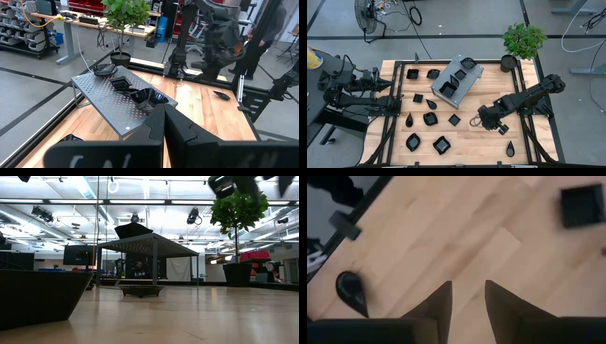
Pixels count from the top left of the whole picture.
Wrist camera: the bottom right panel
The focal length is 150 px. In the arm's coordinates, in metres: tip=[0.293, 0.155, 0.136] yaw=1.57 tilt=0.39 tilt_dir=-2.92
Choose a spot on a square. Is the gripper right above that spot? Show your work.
Square: at (581, 206)
Going straight down, the gripper lands at: (469, 273)
Offset right in the picture ~ 0.173 m
Offset up in the picture ~ 0.106 m
Picture right, in the arm's axes = (cos(yaw), sin(yaw)) = (cos(1.57), sin(1.57)) = (0.001, 1.000)
Picture up, in the arm's axes = (-sin(yaw), cos(yaw)) = (-1.000, 0.001)
Move = offset right * picture right + offset up * picture up = 0.173 * (0.001, 1.000) + 0.106 * (-1.000, 0.001) = (-0.106, 0.173) m
New position = tip + move = (0.293, 0.155) + (-0.106, 0.173) = (0.187, 0.328) m
Distance to move = sqrt((-0.106)**2 + 0.173**2) = 0.203 m
Lined up (within 0.02 m)? 0.203 >= 0.02, so no
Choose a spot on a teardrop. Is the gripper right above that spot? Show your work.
Teardrop: at (351, 290)
Going straight down, the gripper lands at: (469, 273)
Offset right in the picture ~ -0.201 m
Offset up in the picture ~ -0.030 m
Picture right, in the arm's axes = (cos(yaw), sin(yaw)) = (cos(1.57), sin(1.57)) = (0.001, 1.000)
Picture up, in the arm's axes = (-sin(yaw), cos(yaw)) = (-1.000, 0.001)
Move = offset right * picture right + offset up * picture up = -0.201 * (0.001, 1.000) + (-0.030) * (-1.000, 0.001) = (0.030, -0.201) m
New position = tip + move = (0.293, 0.155) + (0.030, -0.201) = (0.323, -0.046) m
Distance to move = sqrt(0.030**2 + (-0.201)**2) = 0.203 m
Lined up (within 0.02 m)? 0.203 >= 0.02, so no
